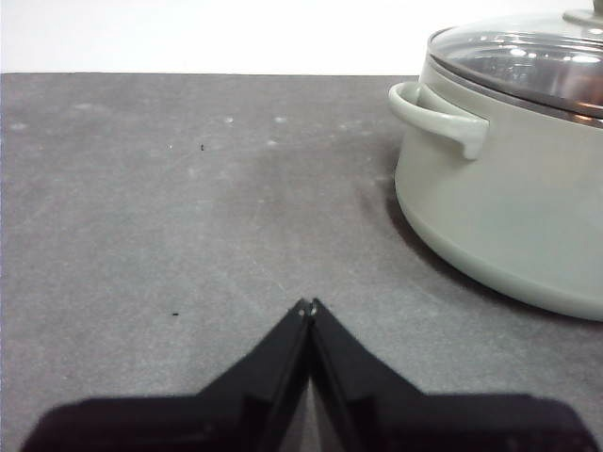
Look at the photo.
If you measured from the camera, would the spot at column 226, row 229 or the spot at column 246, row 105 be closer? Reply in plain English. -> The spot at column 226, row 229 is in front.
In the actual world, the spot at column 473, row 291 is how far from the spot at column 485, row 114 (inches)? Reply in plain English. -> Straight line: 5.0 in.
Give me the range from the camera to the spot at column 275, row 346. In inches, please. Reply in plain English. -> Its depth is about 3.8 in.
